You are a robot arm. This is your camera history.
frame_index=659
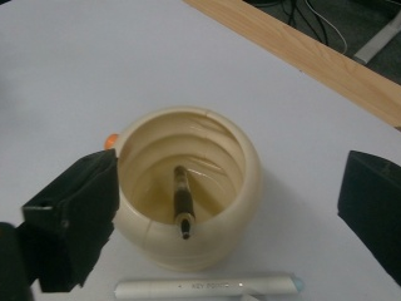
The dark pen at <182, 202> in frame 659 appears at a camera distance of 0.157 m.
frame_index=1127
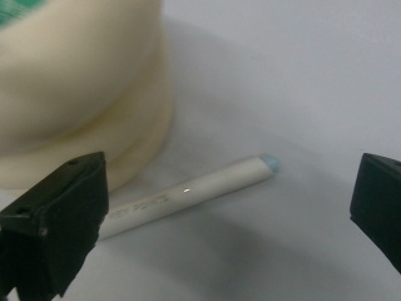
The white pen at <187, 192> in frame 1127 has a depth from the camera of 0.132 m.
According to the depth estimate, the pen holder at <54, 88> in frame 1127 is 0.060 m from the camera.
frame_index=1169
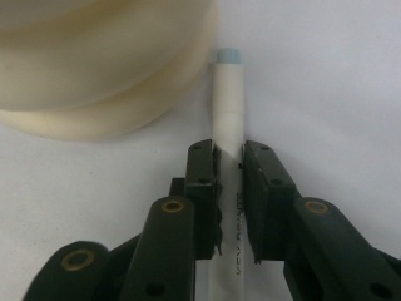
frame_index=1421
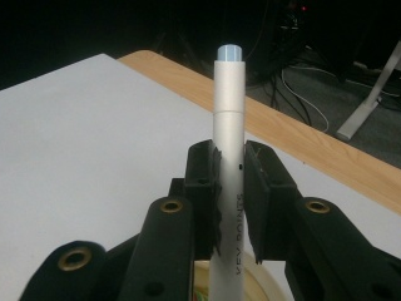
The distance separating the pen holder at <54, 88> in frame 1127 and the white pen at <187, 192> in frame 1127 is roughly 0.084 m.
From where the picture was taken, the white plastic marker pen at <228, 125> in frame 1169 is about 0.091 m away.
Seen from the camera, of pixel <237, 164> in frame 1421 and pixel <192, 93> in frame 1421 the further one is pixel <192, 93> in frame 1421.
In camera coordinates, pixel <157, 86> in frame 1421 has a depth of 0.423 m.
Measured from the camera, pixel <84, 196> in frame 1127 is 0.075 m away.
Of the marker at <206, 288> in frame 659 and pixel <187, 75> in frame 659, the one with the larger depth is pixel <187, 75> in frame 659.
